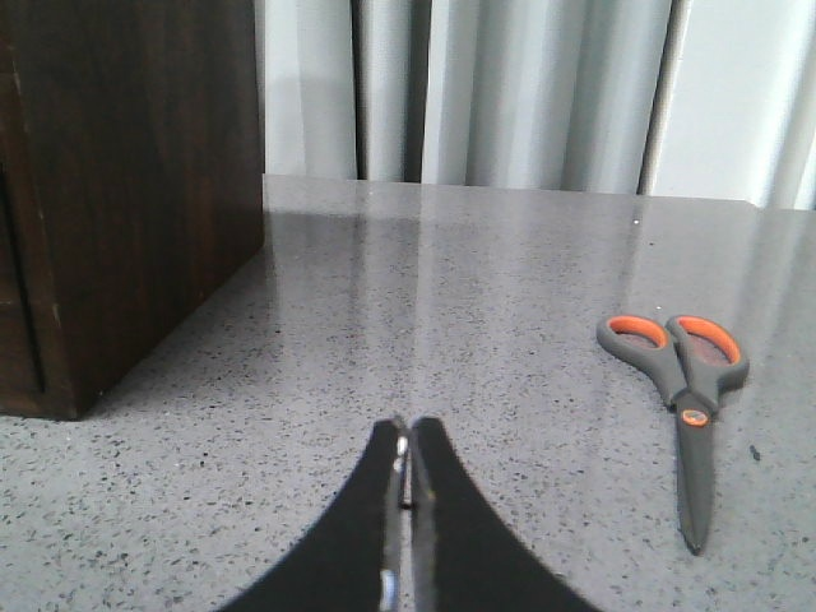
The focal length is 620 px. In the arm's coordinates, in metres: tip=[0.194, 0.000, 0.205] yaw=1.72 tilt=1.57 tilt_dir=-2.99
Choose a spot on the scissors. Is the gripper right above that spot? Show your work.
Scissors: at (682, 389)
Going straight down, the gripper lands: below the picture
Offset right in the picture ≈ 0.129 m
Offset up in the picture ≈ 0.166 m
Picture right, in the arm's axes = (cos(yaw), sin(yaw)) = (cos(1.72), sin(1.72)) = (-0.149, 0.989)
Picture up, in the arm's axes = (-sin(yaw), cos(yaw)) = (-0.989, -0.149)
Move = offset right × picture right + offset up × picture up = 0.129 × (-0.149, 0.989) + 0.166 × (-0.989, -0.149) = (-0.183, 0.103) m
Goal = tip + move = (0.194, 0.000) + (-0.183, 0.103) = (0.011, 0.103) m
Distance to move = √((-0.183)² + 0.103²) = 0.210 m
Lined up (within 0.02 m)? 0.210 ≥ 0.02, so no
